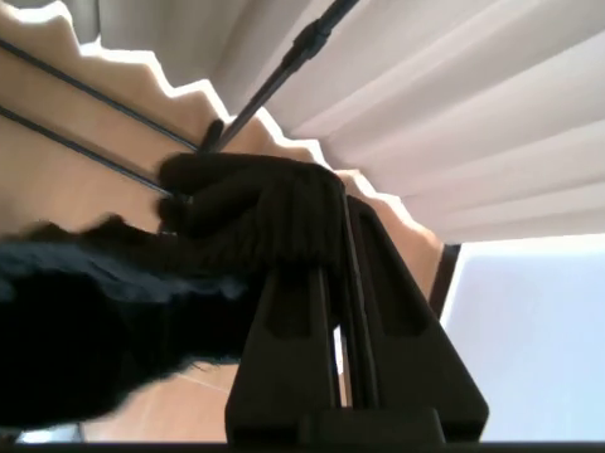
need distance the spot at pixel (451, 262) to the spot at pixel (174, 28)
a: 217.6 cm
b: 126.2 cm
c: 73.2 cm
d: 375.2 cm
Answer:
b
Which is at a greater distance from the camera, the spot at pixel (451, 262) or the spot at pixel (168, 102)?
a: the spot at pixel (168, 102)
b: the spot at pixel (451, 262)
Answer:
b
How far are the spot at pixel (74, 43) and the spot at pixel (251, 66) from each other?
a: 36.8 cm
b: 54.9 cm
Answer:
b
